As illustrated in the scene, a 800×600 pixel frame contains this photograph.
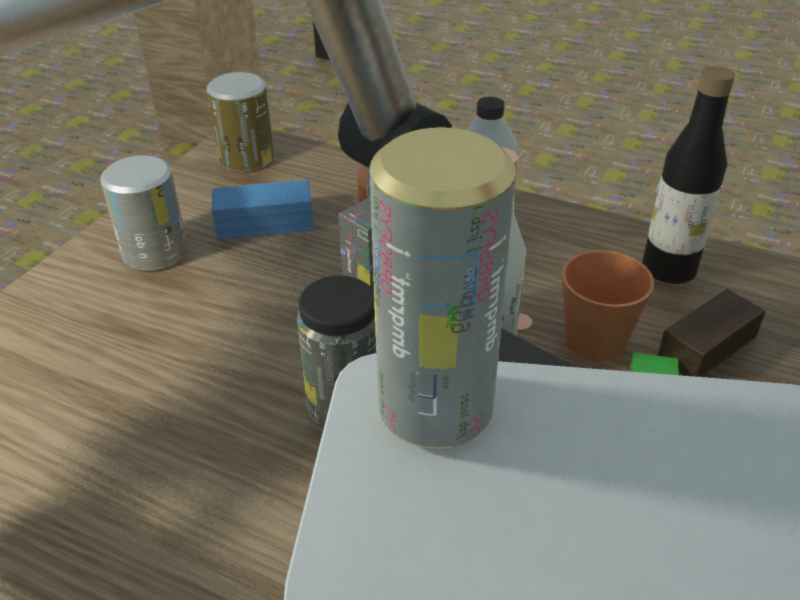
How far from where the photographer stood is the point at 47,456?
2.390 ft

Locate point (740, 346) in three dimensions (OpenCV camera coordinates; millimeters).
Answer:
(338, 46, 822)

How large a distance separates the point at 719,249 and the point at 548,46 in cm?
294.5

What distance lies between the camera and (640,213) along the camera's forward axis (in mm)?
2669

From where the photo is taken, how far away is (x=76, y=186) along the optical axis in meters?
2.822

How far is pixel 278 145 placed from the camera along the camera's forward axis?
1145 mm

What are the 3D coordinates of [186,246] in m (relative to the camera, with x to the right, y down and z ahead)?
(-0.245, -0.061, 0.950)

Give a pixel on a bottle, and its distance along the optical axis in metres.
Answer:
(690,184), 0.826 metres

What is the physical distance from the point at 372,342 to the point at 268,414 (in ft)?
0.469

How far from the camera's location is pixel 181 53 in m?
2.805

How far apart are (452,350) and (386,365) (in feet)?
0.113

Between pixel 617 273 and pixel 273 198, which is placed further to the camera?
pixel 273 198

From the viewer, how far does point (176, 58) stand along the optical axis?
9.278ft

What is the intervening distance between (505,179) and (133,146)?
2.963 meters

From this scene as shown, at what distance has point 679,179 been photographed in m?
0.830

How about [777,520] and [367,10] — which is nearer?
[777,520]

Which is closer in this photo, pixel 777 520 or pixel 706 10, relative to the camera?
pixel 777 520

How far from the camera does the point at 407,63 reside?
3.557 metres
